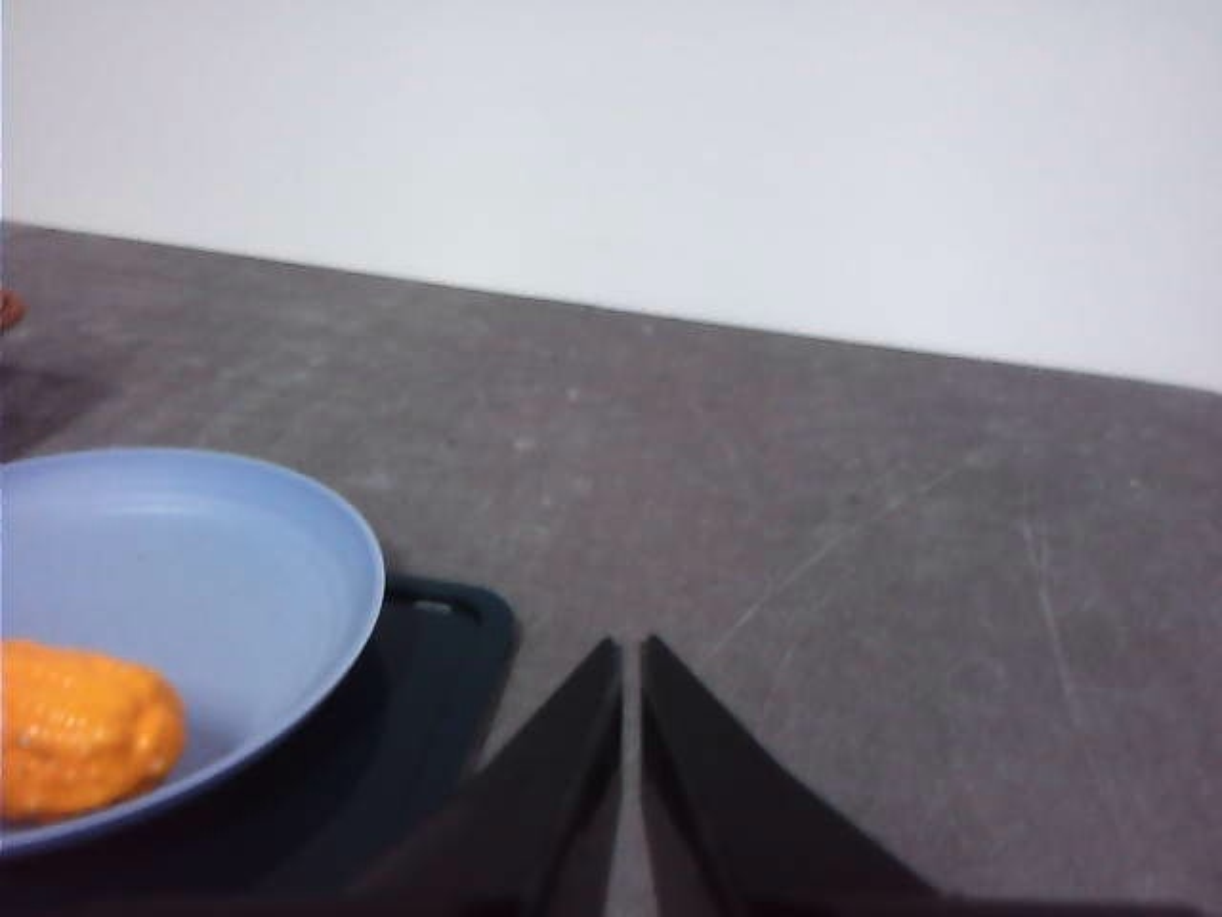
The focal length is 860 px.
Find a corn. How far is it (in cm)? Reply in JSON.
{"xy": [75, 728], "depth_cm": 21.9}
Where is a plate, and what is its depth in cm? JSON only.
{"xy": [209, 574], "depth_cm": 33.9}
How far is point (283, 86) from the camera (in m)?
0.678
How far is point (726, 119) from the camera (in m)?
0.642
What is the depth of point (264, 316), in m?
0.612
